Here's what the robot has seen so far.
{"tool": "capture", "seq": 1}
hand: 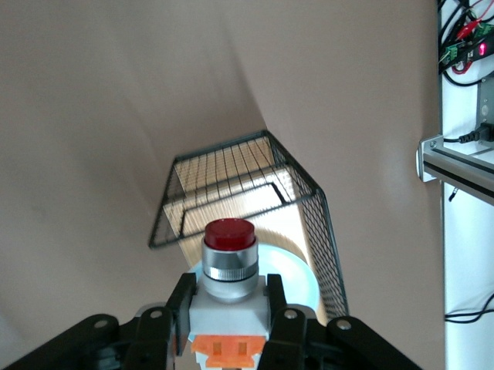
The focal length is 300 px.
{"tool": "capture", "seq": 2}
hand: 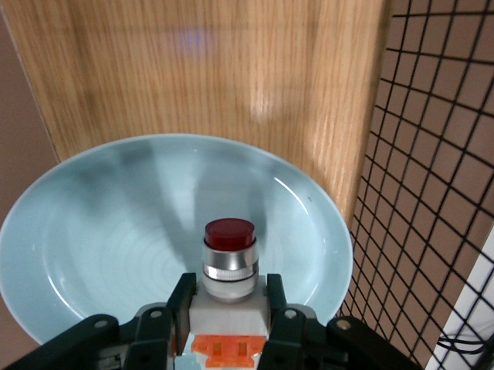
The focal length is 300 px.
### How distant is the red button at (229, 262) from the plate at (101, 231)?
About 76 mm.

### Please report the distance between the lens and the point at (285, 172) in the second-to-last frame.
About 336 mm.

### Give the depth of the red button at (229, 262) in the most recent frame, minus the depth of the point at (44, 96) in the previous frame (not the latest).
-290 mm.

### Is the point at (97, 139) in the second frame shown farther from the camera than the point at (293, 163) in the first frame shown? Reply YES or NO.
NO.

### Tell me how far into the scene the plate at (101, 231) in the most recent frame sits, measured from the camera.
About 158 mm.

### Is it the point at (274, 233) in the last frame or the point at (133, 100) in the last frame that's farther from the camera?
The point at (274, 233) in the last frame.

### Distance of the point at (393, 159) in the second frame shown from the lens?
About 136 mm.

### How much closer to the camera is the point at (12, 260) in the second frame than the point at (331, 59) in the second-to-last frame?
308 mm.

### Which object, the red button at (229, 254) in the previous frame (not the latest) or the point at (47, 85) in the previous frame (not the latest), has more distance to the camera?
The point at (47, 85) in the previous frame (not the latest).

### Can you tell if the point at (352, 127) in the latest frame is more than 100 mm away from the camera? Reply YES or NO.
YES.

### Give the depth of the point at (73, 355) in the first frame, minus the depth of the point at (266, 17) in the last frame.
-27 mm.

